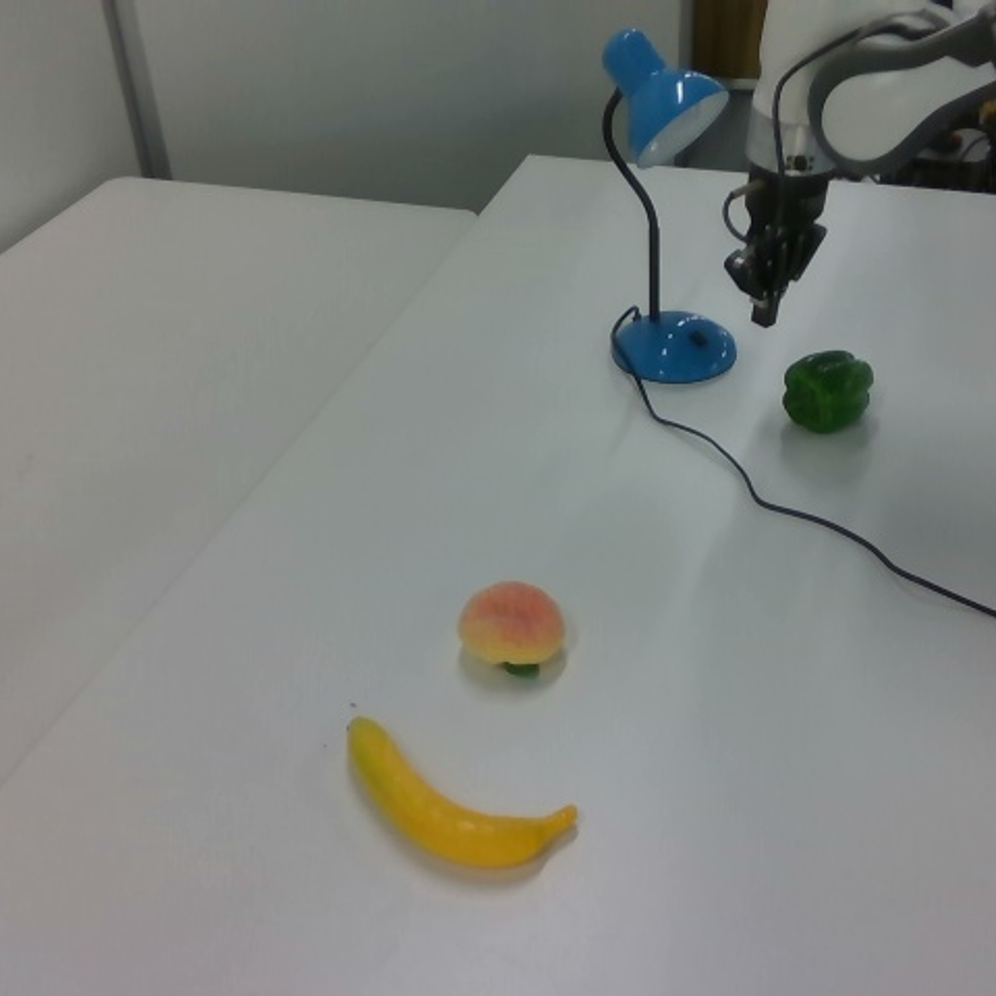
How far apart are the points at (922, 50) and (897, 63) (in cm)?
1.9
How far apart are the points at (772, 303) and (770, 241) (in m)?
0.081
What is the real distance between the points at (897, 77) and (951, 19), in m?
0.131
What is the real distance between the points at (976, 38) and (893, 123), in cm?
8.2
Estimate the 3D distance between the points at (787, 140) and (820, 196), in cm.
7.5
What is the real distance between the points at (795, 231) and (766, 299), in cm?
7.4
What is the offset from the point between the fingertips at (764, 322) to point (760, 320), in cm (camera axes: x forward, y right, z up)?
-1.7, -0.7, 0.0
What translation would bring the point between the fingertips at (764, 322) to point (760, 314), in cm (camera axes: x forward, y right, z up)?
-2.1, -0.8, 0.5
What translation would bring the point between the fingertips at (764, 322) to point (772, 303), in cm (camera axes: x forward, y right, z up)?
-2.8, 0.3, 1.5
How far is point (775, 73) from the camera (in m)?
1.088
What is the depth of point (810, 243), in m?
1.251
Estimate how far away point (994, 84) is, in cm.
93.5
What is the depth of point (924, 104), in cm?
95.9
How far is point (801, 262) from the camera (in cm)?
125.3
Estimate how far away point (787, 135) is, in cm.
111.1
